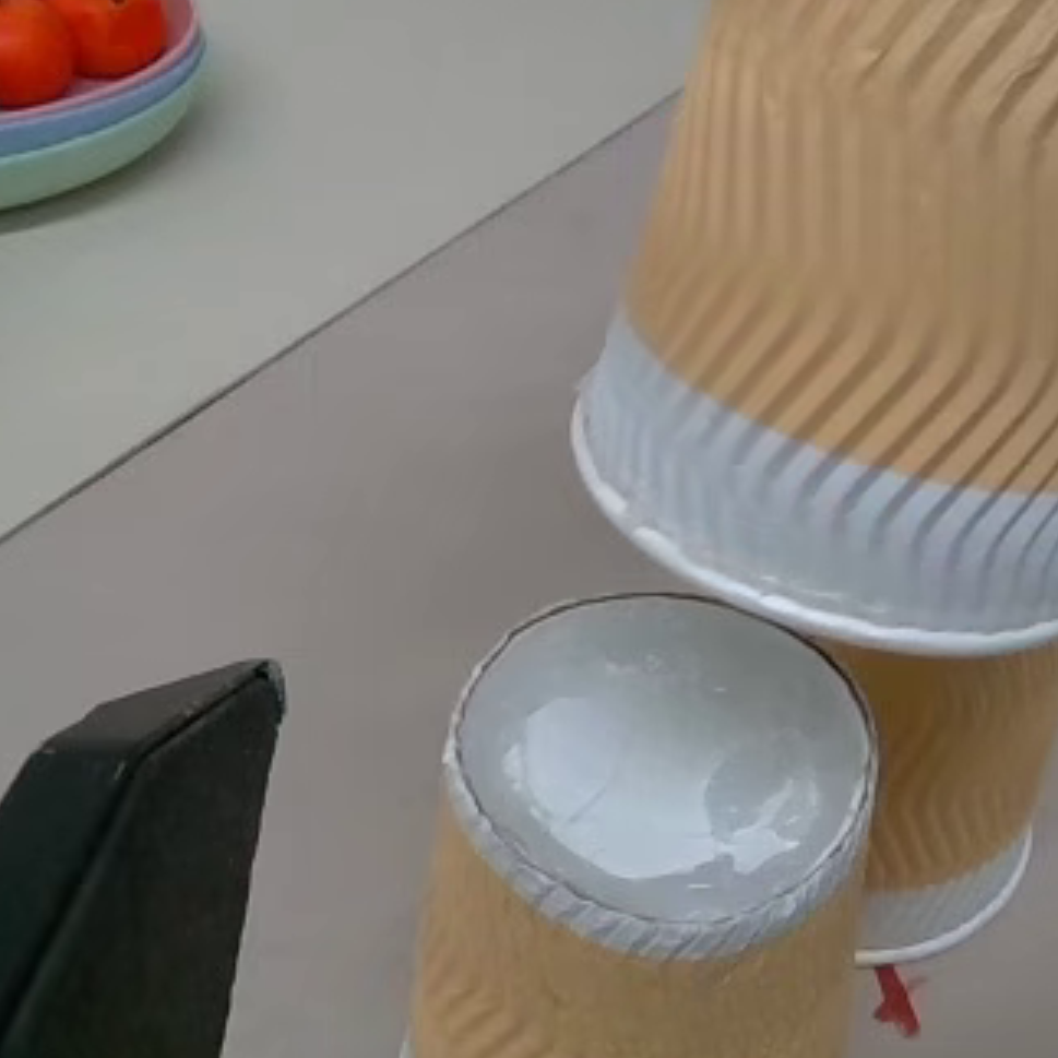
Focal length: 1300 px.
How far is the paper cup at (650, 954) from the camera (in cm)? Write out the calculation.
Real size ≈ 5.4 cm
Edges: (423, 924), (845, 981)
Apparent size = sqrt((845 - 423)^2 + (981 - 924)^2) = 426 px
Distance from the camera = focal length * real size / apparent size = 1300 * 5.4 / 426 = 16.5 cm
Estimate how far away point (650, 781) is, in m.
0.15
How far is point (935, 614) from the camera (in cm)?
15.1
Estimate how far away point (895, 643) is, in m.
0.15
